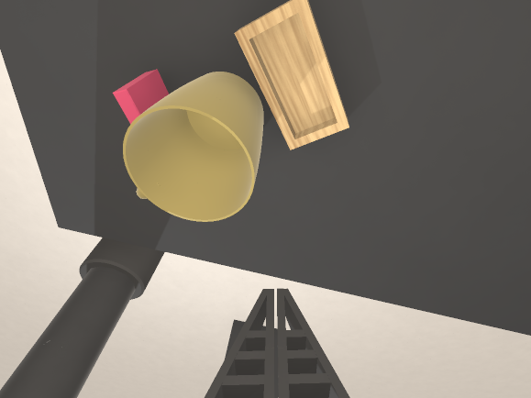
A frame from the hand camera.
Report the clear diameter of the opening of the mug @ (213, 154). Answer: 8 centimeters
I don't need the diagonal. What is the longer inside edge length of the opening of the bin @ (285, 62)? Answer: 8 centimeters
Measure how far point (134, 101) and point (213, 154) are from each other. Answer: 8 centimeters
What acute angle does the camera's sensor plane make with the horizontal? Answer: 37 degrees
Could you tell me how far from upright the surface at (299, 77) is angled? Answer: 90 degrees
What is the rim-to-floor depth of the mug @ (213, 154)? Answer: 10 centimeters
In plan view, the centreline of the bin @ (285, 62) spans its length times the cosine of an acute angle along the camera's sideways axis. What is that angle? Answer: 63 degrees
